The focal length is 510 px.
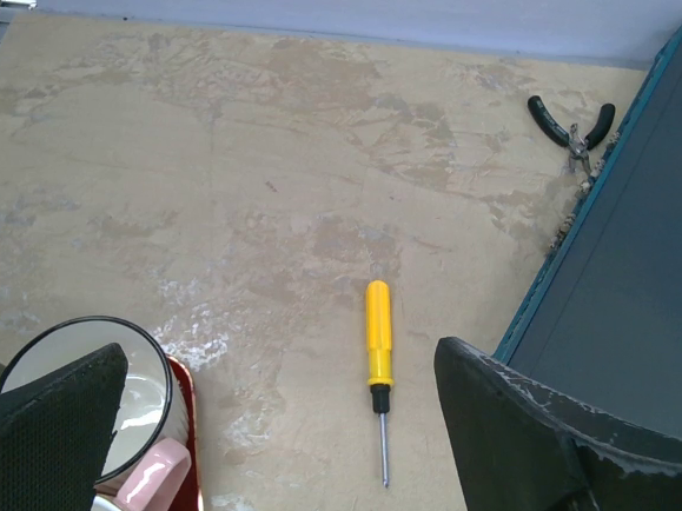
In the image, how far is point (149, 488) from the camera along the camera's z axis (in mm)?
250

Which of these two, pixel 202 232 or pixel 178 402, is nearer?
pixel 178 402

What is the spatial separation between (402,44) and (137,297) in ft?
1.21

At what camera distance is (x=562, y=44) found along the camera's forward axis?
1.839 feet

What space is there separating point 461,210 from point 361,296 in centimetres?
12.3

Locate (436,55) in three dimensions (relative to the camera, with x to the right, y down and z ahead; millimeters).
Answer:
(98, -206, 532)

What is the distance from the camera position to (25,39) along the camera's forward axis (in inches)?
19.17

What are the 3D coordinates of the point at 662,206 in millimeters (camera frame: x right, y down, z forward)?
(257, -39, 419)

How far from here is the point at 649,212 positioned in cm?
41.5

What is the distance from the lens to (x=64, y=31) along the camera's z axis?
49.6 centimetres

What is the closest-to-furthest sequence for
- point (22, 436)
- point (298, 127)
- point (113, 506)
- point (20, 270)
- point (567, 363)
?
point (22, 436) < point (113, 506) < point (567, 363) < point (20, 270) < point (298, 127)

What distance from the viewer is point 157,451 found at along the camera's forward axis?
25.4cm

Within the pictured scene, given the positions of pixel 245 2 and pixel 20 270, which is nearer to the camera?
pixel 20 270

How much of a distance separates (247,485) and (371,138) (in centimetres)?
31.1

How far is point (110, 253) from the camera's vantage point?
0.39 m

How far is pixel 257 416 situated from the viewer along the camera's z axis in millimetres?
350

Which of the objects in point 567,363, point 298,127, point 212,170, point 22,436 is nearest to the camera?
point 22,436

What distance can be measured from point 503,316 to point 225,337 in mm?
217

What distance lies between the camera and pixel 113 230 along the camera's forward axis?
1.319ft

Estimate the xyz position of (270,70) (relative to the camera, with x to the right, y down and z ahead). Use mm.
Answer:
(-70, -183, 499)

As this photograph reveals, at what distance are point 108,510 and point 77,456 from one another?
0.14 m

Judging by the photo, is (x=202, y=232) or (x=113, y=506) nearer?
(x=113, y=506)

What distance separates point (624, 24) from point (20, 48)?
0.61 metres
